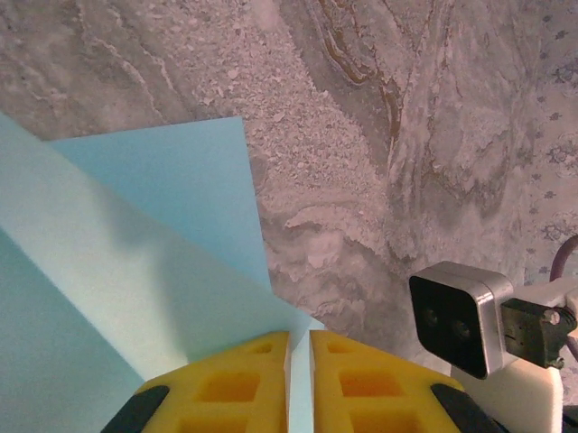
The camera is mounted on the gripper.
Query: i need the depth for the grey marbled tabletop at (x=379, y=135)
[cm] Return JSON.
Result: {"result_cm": 17.9}
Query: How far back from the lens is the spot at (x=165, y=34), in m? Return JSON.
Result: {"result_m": 0.095}
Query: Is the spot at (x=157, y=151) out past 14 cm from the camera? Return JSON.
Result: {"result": false}
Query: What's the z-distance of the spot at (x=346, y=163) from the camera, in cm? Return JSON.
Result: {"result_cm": 16.0}
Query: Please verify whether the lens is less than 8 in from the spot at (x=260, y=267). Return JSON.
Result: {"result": true}
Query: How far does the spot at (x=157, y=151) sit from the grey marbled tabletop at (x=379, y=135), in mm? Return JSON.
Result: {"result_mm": 119}
